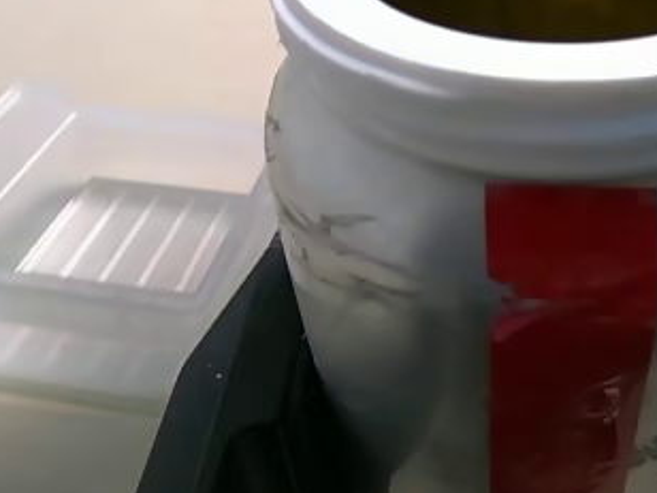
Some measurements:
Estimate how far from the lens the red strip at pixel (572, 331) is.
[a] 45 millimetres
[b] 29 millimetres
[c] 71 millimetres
c
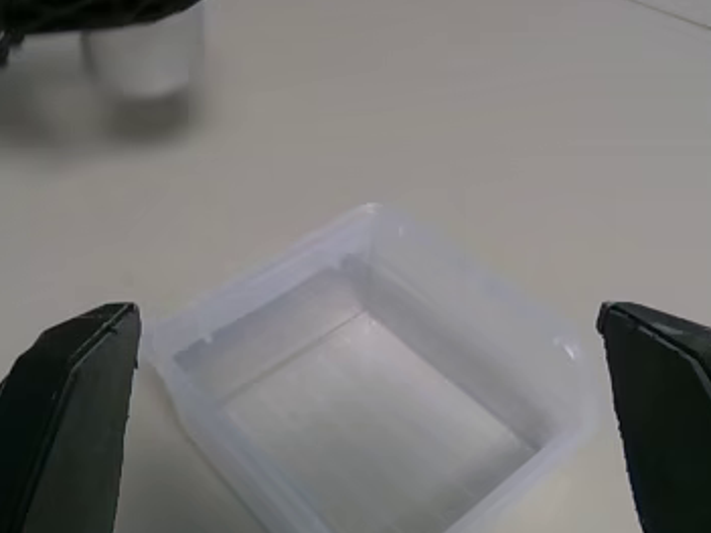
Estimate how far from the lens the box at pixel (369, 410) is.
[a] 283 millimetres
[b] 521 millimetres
a
